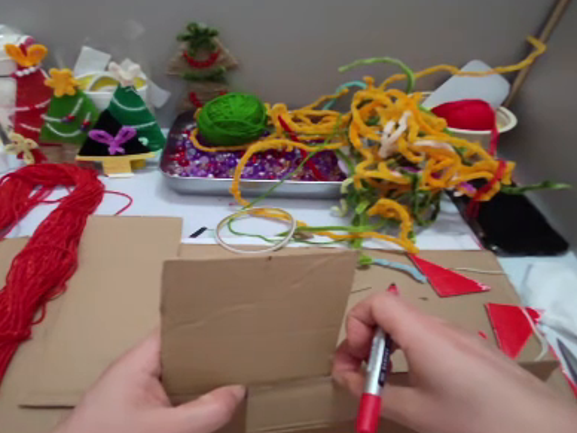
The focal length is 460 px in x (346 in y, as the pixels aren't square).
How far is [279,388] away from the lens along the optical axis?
0.871 feet

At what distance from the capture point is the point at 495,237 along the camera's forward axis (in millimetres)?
522

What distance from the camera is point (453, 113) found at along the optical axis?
1.878 feet

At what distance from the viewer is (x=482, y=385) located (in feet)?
0.70

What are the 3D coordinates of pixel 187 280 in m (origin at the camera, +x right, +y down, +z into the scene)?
(-0.049, 0.041, 0.217)

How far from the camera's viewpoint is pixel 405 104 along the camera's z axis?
482 millimetres

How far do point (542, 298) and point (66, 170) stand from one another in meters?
0.53

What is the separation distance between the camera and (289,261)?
0.23 metres

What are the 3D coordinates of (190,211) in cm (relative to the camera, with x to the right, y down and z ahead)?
(-11.3, -0.7, 51.7)

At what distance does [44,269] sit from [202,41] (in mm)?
388

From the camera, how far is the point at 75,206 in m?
0.48

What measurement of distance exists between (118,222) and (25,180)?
0.15 metres

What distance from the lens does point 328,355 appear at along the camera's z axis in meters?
0.27

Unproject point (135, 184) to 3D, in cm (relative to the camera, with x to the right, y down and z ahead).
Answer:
(-18.6, -5.1, 54.0)

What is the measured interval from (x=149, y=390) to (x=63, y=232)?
27.4 centimetres

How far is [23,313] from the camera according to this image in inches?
13.59
